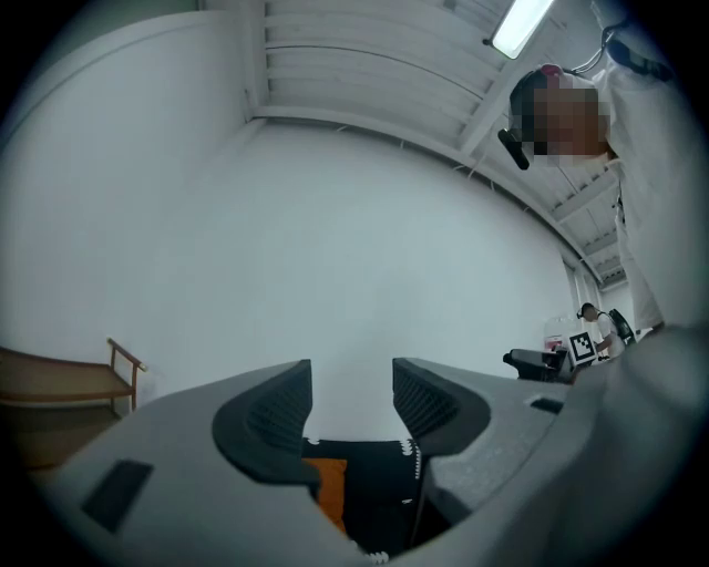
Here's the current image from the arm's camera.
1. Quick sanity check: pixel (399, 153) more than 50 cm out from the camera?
Yes
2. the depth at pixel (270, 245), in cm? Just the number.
77.6
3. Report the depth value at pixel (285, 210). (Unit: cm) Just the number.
85.6
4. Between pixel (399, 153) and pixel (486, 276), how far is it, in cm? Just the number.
123.5
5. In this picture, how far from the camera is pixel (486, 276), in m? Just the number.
0.951
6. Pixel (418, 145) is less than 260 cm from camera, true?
Yes
